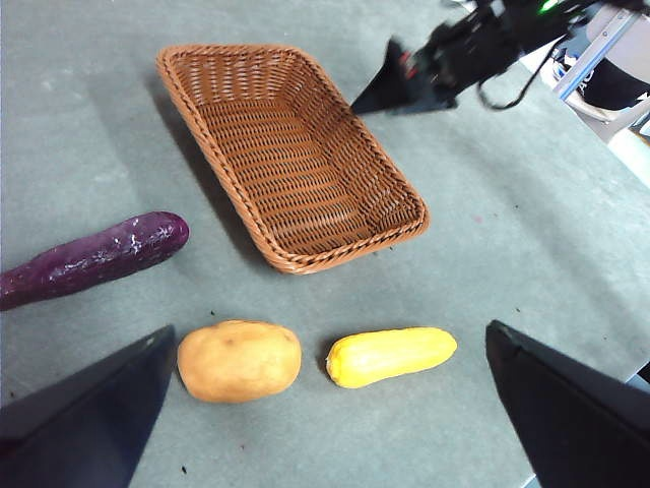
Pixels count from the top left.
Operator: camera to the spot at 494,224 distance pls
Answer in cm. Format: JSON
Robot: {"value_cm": 62.2}
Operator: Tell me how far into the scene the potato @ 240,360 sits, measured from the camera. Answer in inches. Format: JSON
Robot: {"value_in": 12.8}
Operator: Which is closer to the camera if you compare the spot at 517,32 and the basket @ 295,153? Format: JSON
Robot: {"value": "spot at 517,32"}
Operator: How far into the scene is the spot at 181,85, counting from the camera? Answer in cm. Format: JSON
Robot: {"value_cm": 46.4}
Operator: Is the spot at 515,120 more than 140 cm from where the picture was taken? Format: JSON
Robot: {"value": false}
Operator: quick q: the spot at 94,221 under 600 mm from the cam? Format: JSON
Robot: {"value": true}
